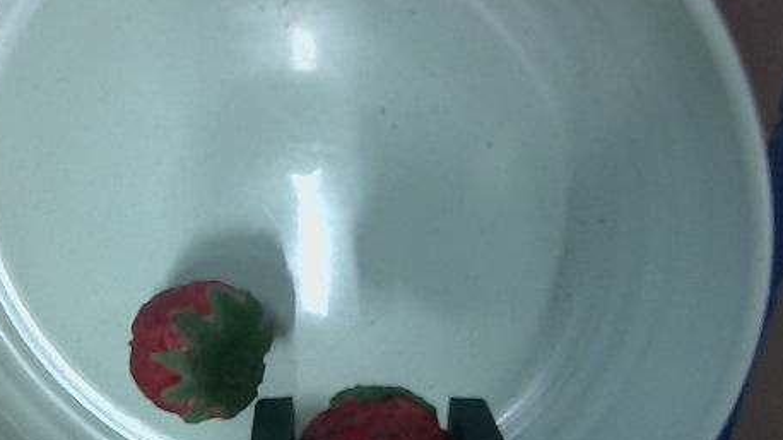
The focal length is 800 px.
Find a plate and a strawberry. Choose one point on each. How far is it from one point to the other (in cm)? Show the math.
Plate: at (423, 96), depth ≈ 15.3 cm
Strawberry: at (202, 336), depth ≈ 16.6 cm
Offset across the image ≈ 6.4 cm
Depth offset = 16.6 - 15.3 = 1.3 cm
Total distance = √(offset across the image² + depth offset²) = √(6.4² + 1.3²) = 6.5 cm
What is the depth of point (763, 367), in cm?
16.8
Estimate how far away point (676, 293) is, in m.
0.15
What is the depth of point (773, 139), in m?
0.15
